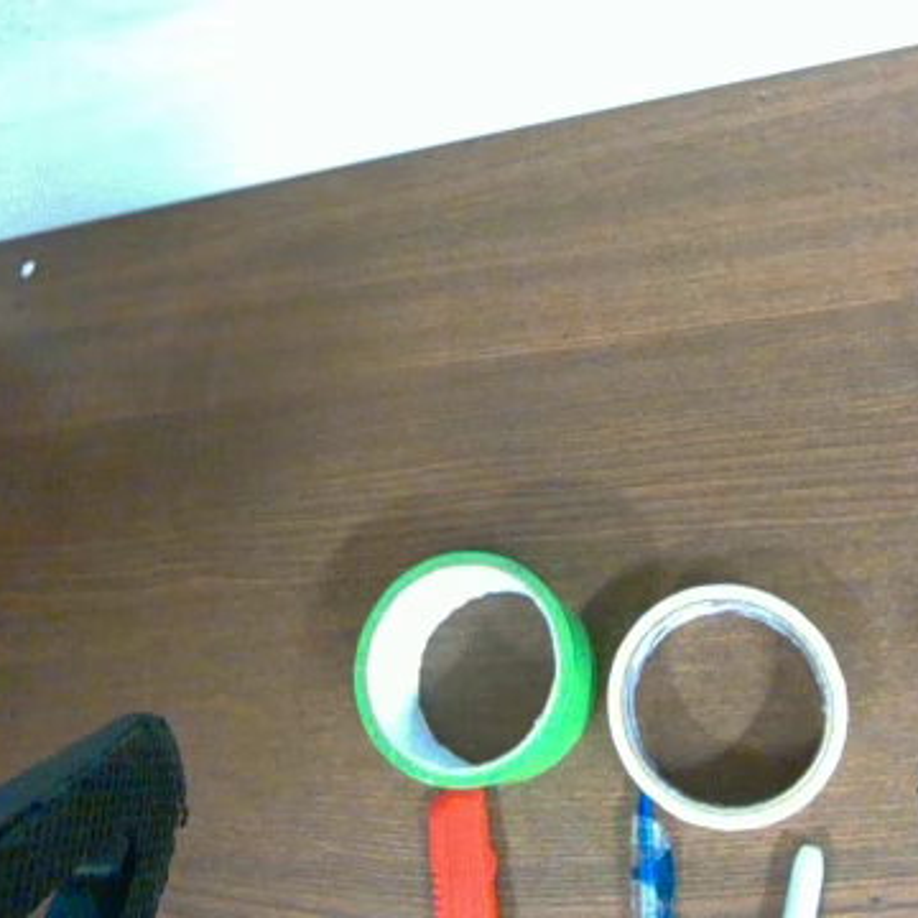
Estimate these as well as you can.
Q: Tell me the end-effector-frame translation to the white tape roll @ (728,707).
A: It's 6.9 centimeters right, 17.0 centimeters down and 19.2 centimeters forward in the gripper's frame.
